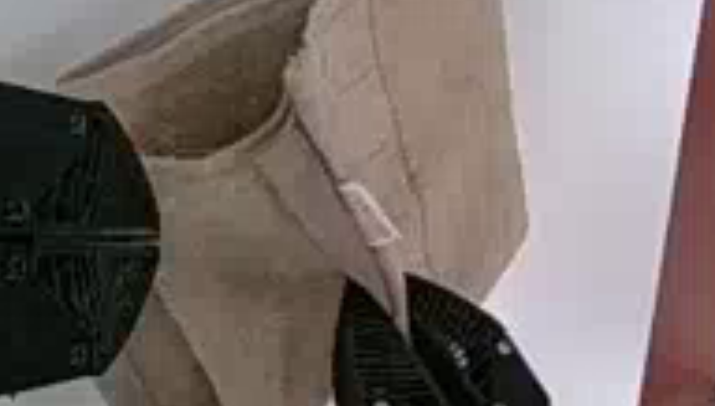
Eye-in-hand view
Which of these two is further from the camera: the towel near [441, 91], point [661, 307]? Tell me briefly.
Point [661, 307] is farther.

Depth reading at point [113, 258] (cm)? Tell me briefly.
I'd say 18 cm.

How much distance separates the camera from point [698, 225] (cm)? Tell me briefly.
Maybe 267 cm.

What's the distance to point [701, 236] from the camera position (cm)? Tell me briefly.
About 274 cm from the camera.

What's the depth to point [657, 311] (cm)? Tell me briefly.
Its depth is about 271 cm.

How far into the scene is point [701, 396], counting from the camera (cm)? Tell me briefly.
Approximately 328 cm.

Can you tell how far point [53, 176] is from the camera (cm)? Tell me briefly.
Its depth is about 16 cm.

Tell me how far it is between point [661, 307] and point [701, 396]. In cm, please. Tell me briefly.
That's roughly 83 cm.

